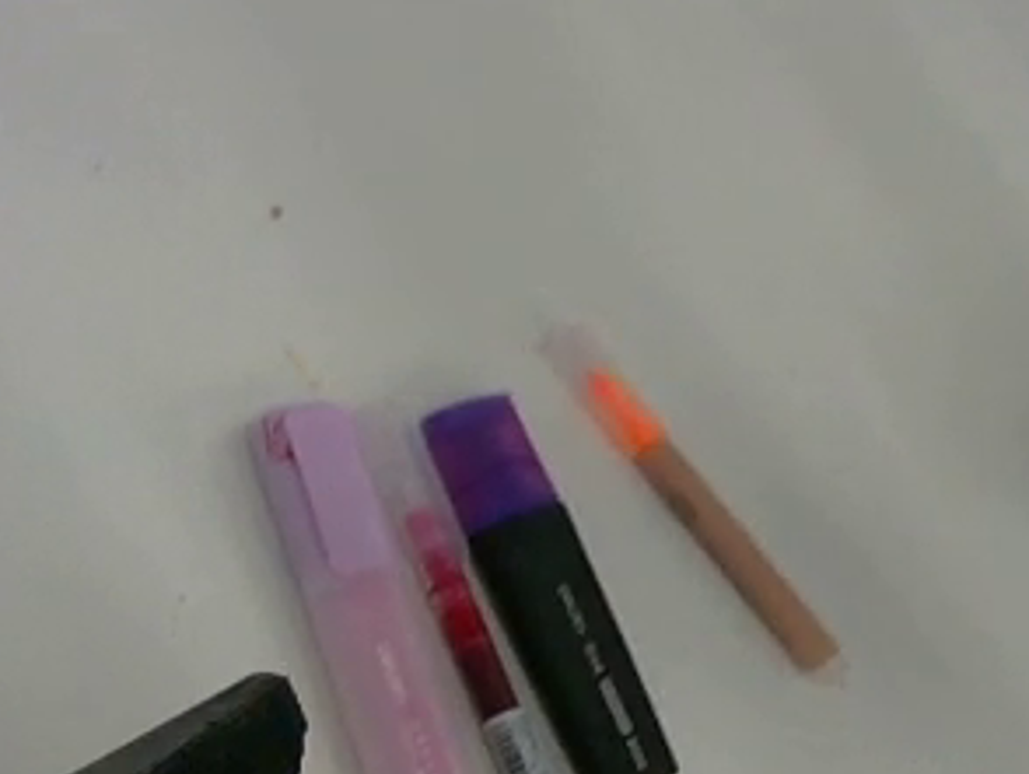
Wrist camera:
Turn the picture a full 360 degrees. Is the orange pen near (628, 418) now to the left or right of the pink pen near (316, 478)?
Right.
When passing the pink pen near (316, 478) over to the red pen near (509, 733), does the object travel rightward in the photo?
Yes.
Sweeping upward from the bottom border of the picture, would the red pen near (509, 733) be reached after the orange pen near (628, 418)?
No.
